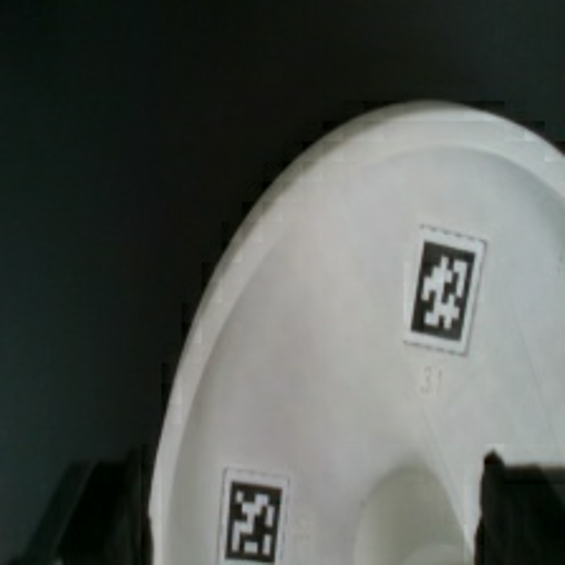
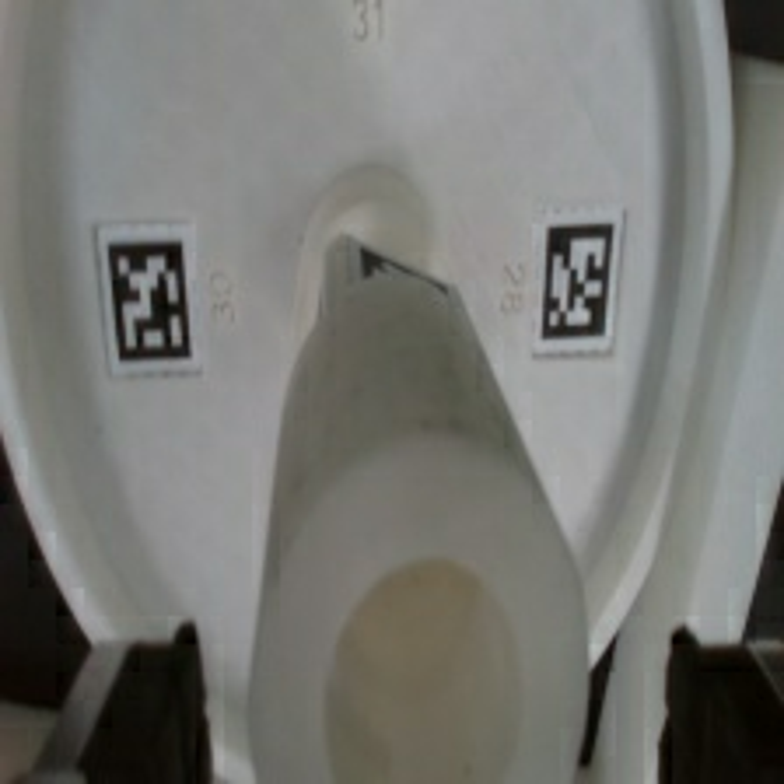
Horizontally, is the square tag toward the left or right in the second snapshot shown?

Left.

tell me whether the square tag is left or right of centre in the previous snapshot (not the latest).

Right.

